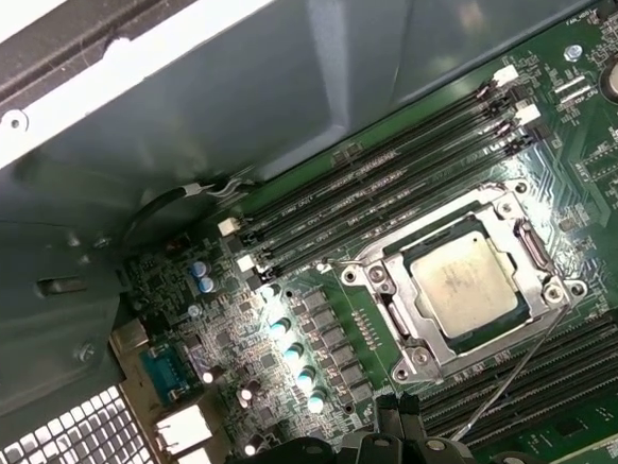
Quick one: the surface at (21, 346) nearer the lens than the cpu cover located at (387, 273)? Yep
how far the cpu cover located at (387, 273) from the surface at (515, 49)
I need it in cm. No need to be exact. About 13 cm
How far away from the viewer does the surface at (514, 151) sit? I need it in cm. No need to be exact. About 21 cm
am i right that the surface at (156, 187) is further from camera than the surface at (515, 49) Nope
